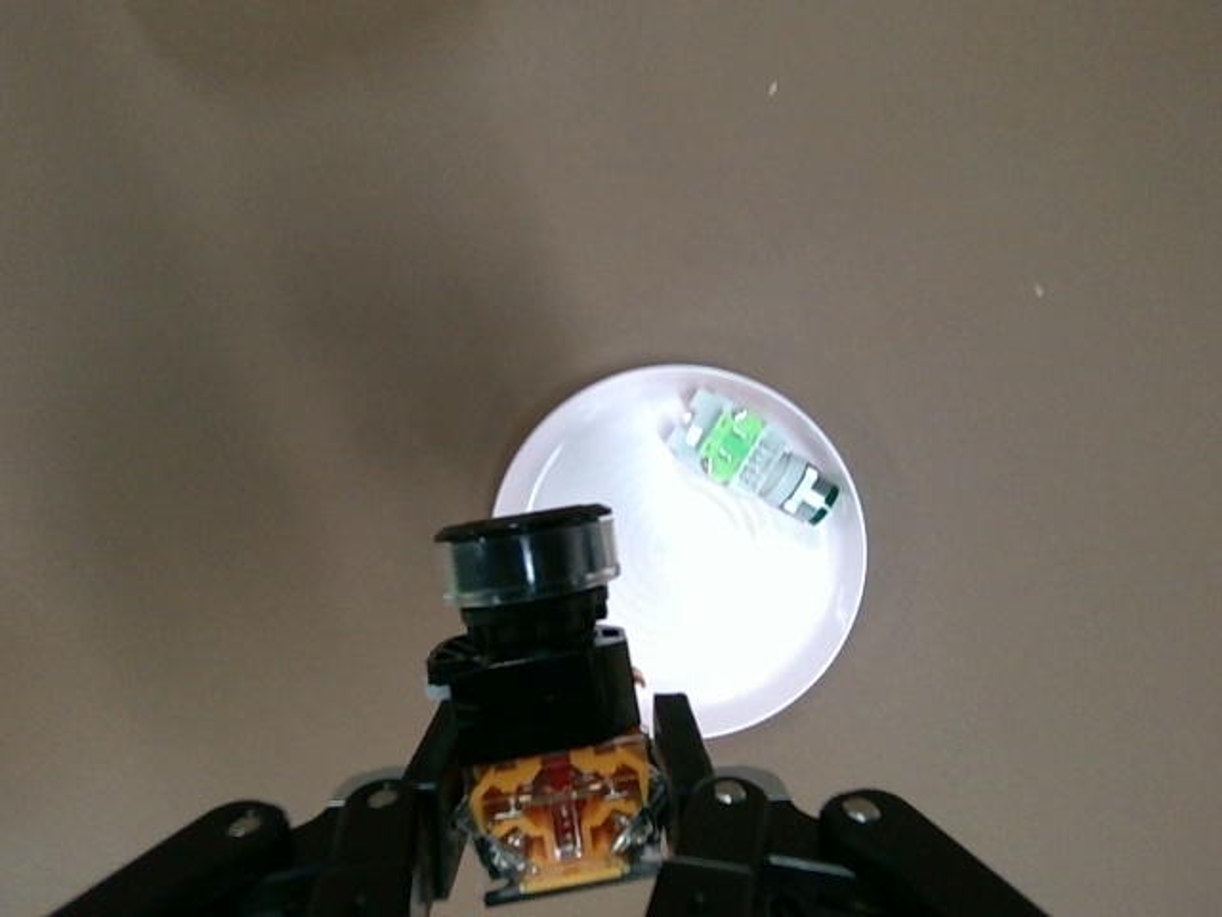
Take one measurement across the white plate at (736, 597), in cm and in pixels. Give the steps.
Actual size ≈ 18.7 cm
Opposite edges: (597, 385), (812, 685)
Size in pixels = √((812 − 597)² + (685 − 385)²) = 369 px
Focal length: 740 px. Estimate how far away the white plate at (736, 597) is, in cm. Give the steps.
Distance from the camera = focal length × actual size / size in pixels = 740 × 18.7 / 369 = 37.5 cm
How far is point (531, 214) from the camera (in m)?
0.379
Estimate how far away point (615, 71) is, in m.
0.375
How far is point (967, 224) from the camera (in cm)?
37.3
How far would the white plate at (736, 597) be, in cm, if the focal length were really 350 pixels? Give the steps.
Distance from the camera = focal length × actual size / size in pixels = 350 × 18.7 / 369 = 17.7 cm
